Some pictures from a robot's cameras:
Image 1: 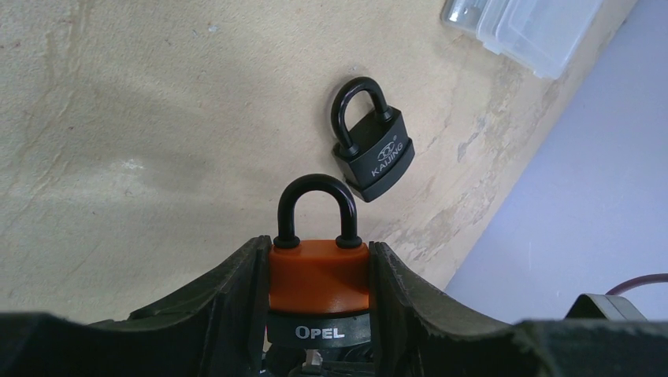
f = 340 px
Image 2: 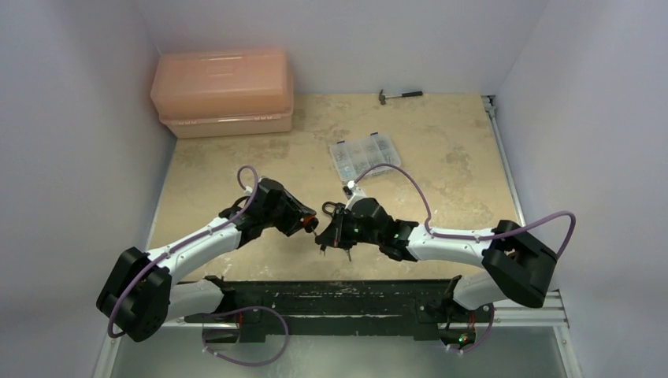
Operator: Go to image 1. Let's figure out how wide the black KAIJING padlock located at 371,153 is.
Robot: 5.2 centimetres wide.
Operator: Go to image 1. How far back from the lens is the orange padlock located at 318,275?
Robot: Maybe 12.7 centimetres.
